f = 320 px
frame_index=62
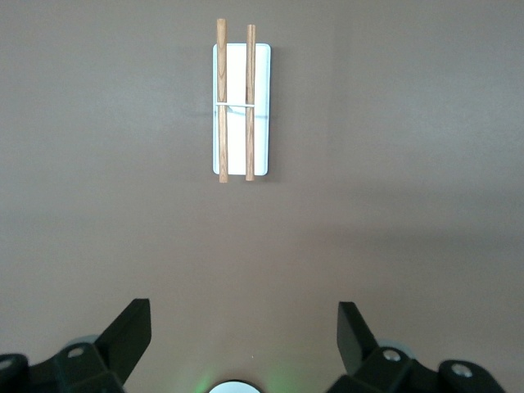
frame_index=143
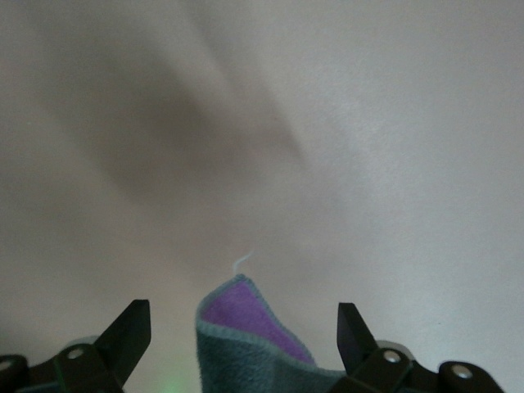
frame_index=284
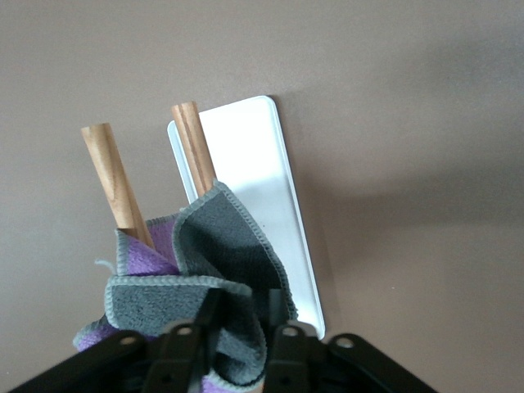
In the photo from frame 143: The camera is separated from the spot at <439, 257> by 39.1 cm.
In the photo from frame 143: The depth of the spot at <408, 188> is 33.4 cm.
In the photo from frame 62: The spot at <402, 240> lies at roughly 63.4 cm from the camera.
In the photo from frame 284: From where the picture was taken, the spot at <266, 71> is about 26.0 cm away.
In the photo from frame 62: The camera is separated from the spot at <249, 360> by 69.8 cm.
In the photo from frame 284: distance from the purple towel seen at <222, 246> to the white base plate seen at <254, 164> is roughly 11.9 cm
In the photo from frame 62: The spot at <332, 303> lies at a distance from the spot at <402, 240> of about 19.4 cm.
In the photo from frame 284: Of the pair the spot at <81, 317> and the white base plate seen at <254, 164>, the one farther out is the spot at <81, 317>.
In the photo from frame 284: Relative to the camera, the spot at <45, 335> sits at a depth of 47.3 cm.
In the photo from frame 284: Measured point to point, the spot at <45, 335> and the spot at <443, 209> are 55.7 cm apart.
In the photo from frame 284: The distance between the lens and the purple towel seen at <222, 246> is 18.1 cm.
